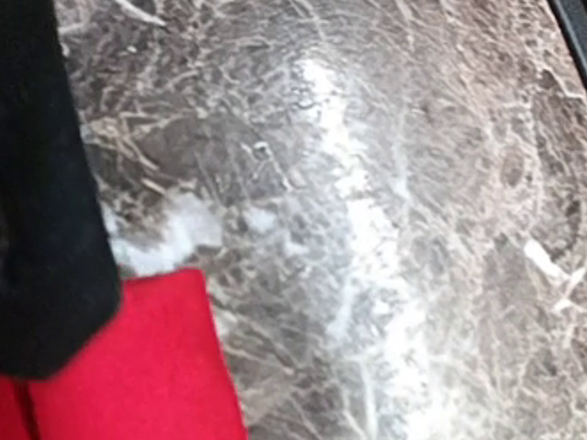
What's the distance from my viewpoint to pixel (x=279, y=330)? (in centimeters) 10.4 centimeters
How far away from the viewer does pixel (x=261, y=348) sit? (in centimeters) 10.3 centimeters
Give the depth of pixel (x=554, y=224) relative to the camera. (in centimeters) 11.7 centimeters
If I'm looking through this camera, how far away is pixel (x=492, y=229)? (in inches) 4.5 inches
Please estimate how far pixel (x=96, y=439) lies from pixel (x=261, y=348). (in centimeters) 3.4 centimeters
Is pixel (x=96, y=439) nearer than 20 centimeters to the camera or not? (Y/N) Y
